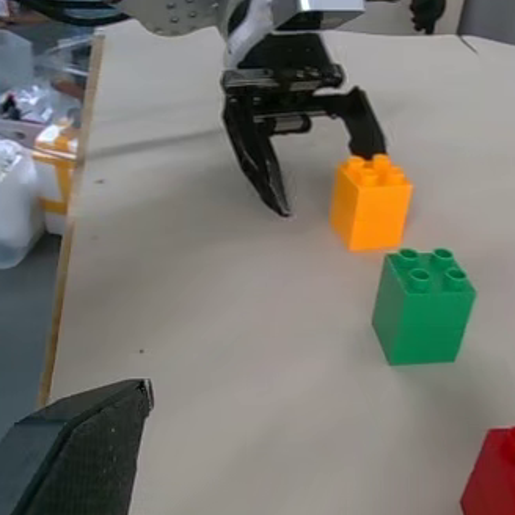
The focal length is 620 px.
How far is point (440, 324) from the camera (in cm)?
25.8
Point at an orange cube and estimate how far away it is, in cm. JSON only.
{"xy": [372, 190], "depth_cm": 31.8}
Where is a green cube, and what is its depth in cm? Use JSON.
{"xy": [426, 299], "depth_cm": 24.8}
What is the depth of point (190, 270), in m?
0.306
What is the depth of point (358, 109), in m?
0.376
